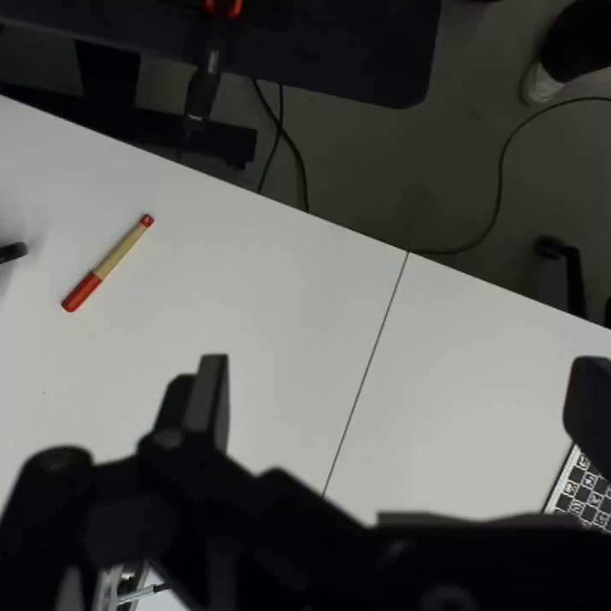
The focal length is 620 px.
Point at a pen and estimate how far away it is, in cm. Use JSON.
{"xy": [107, 264], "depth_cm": 65.2}
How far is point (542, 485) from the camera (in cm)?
81.1
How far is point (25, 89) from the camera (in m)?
1.34
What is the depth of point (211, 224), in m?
0.69
